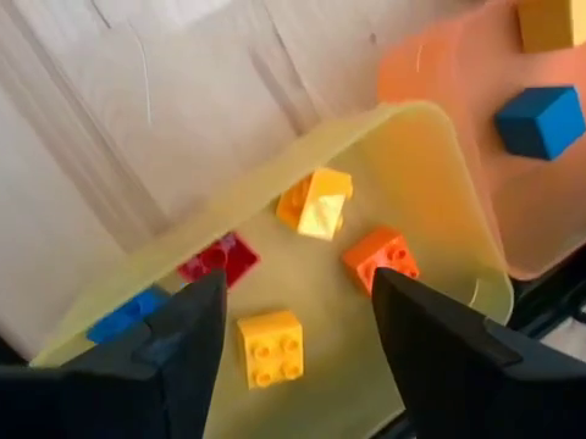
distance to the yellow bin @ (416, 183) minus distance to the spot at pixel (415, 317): 110 millimetres.
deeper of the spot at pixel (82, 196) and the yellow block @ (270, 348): The yellow block @ (270, 348).
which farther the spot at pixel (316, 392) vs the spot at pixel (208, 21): The spot at pixel (316, 392).
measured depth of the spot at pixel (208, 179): 194 millimetres.
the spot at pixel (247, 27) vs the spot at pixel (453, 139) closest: The spot at pixel (453, 139).
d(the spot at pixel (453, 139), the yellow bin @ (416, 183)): 42 millimetres.
